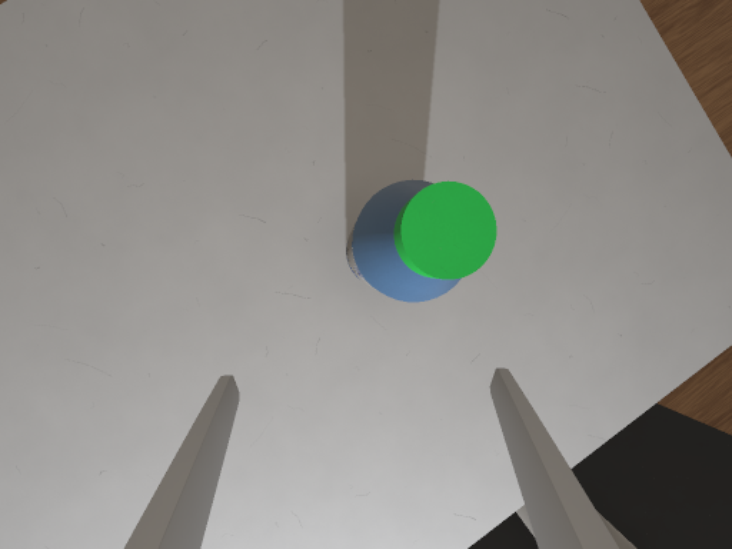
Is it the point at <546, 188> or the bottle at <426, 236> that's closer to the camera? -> bottle at <426, 236>
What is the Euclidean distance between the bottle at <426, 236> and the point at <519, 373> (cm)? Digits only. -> 21.4
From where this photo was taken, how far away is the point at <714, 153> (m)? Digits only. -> 0.281
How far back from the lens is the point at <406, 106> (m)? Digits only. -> 0.258
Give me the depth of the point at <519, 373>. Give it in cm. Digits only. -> 27.1
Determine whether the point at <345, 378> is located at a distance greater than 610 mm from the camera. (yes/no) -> No
